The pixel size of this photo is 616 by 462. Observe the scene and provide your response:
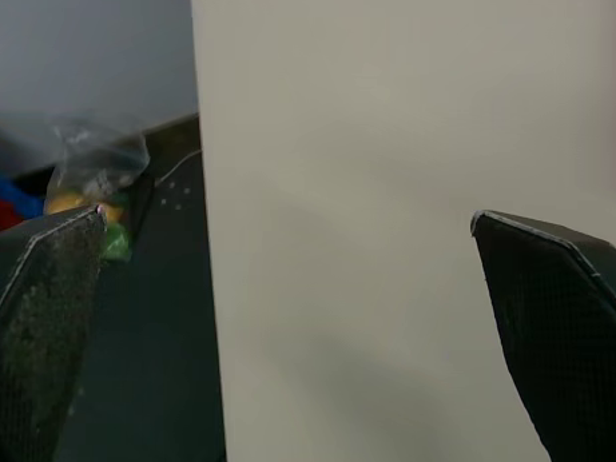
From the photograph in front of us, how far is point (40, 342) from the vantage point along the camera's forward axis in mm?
67

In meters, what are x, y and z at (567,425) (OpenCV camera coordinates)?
(0.035, 0.027, 0.072)

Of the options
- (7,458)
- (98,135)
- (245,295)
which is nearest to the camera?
(7,458)

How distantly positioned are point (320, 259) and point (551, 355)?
0.102m

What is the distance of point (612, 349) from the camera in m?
0.064

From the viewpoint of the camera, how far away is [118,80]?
814 mm

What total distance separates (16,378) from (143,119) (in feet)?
2.887

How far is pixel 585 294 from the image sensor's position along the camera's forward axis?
68 millimetres

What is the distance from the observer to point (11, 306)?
0.060m

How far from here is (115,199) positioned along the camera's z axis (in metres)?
0.968

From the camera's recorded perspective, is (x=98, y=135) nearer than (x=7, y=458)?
No

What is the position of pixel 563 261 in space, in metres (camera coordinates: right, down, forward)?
(0.035, 0.004, 0.073)

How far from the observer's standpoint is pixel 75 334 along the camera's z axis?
0.262 ft

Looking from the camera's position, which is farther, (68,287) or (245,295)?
(245,295)

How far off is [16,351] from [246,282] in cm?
12.0

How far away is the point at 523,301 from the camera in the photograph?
0.084 metres

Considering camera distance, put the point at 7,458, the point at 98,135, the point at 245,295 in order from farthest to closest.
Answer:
the point at 98,135
the point at 245,295
the point at 7,458

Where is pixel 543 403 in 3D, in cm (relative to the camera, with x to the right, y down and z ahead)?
(3.5, 2.6, 7.7)

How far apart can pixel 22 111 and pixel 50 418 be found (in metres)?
0.901

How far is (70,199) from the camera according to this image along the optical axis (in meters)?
0.940

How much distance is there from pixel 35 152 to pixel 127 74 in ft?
0.794
